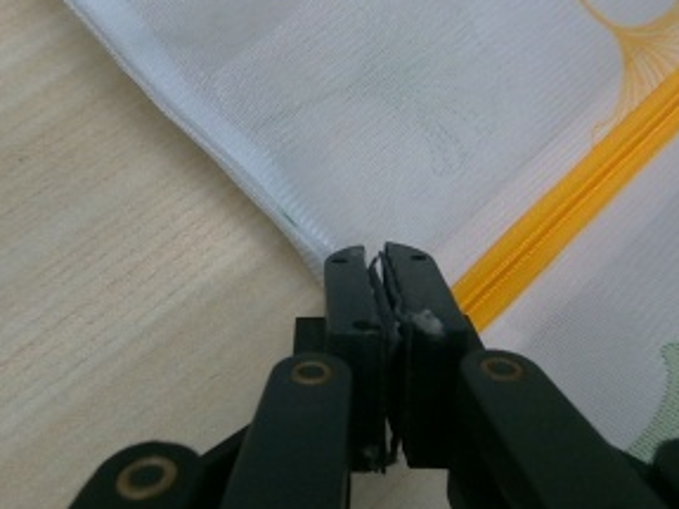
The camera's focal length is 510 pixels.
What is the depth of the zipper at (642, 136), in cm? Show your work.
Physical size ≈ 1.3 cm
Edge pixels: (625, 119), (657, 151)
Size in the image = √((657 − 625)² + (151 − 119)²) = 45 px
Distance from the camera = focal length × physical size ÷ size in the image = 510 × 1.3 ÷ 45 = 14.7 cm
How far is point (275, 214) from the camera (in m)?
0.117
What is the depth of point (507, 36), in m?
0.137
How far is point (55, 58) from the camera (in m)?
0.118
